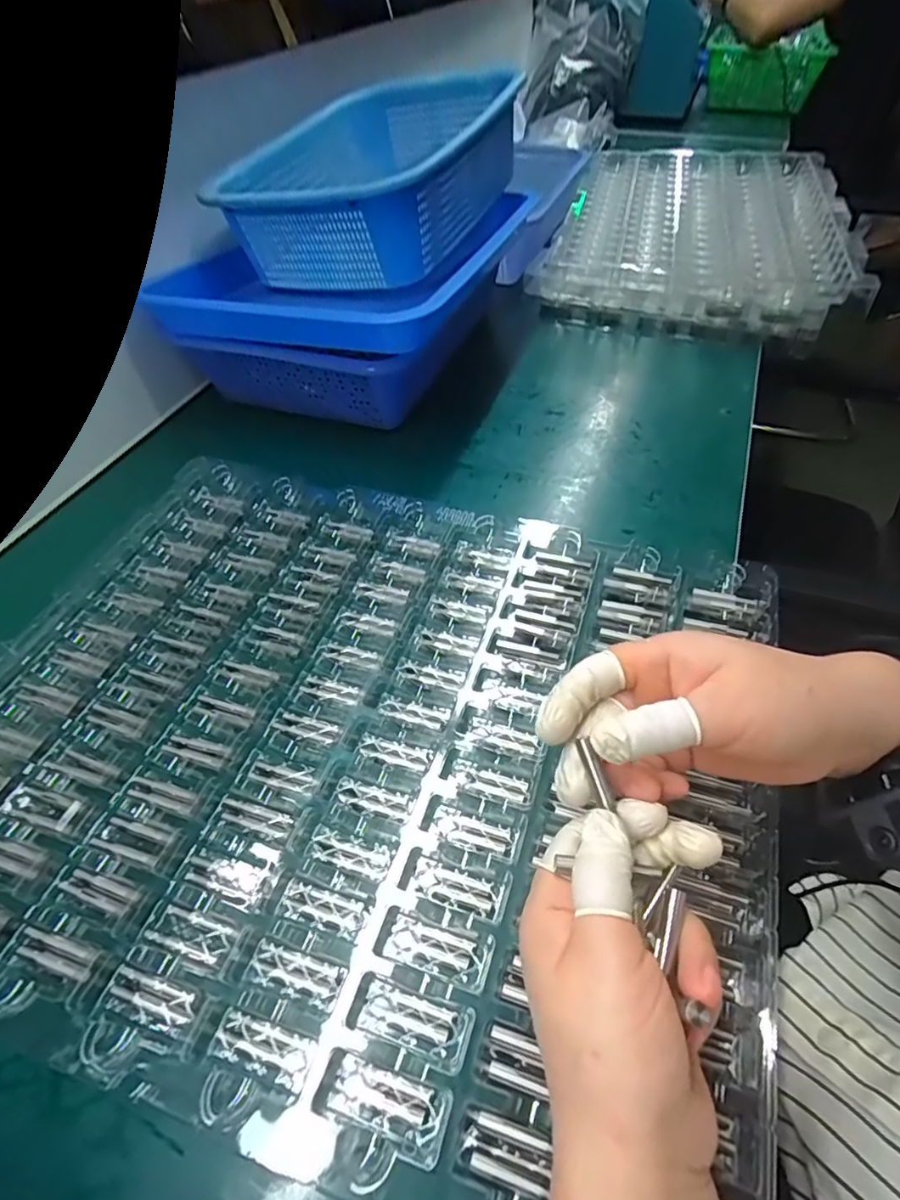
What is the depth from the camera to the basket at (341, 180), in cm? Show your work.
Edge pixels: (241, 247), (523, 75)
True size across the line of sight: about 34.5 cm
Size in the image = sqrt((523 - 241)^2 + (247 - 75)^2) = 330 px
Focal length: about 540 px
Depth = focal length * true size / size in the image = 540 * 34.5 / 330 = 56.5 cm
